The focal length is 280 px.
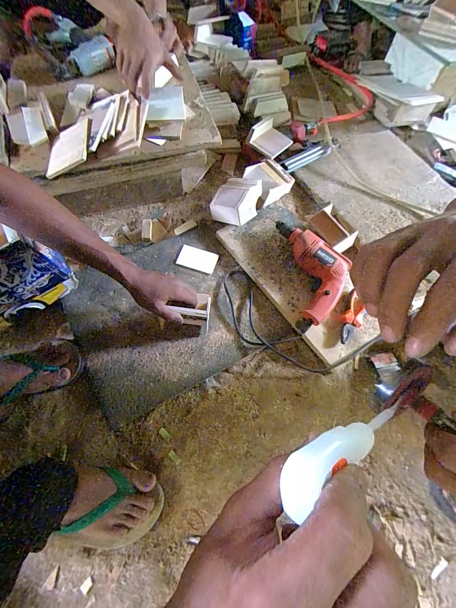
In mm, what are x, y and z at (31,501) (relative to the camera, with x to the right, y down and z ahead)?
(-324, 325, 466)

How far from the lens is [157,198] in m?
0.79

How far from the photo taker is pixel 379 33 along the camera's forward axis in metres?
0.97

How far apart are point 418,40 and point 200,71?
669mm

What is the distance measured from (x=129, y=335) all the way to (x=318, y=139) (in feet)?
2.79

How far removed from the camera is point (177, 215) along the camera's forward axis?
30.77 inches

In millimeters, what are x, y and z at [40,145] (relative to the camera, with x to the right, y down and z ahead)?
(-405, -343, 614)

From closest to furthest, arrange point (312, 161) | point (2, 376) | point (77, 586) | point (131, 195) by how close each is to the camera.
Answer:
point (77, 586) < point (2, 376) < point (131, 195) < point (312, 161)

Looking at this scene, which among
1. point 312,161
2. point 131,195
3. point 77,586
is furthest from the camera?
point 312,161

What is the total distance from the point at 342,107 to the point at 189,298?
3.245ft

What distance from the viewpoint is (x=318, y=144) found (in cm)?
86.7

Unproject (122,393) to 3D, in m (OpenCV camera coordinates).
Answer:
(-0.213, 0.181, 0.574)

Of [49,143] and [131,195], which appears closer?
[49,143]

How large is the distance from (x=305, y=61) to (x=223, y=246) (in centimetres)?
89.3

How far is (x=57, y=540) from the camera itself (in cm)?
48.0

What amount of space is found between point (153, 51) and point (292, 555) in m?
0.82

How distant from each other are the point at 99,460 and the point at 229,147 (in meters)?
0.87

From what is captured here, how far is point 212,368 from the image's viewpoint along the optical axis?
0.59 metres

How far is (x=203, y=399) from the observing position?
1.919 ft

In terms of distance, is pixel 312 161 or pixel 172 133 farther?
pixel 312 161

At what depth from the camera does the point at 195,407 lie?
0.58 meters

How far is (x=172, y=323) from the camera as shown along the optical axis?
626 mm

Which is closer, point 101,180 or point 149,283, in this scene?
point 149,283
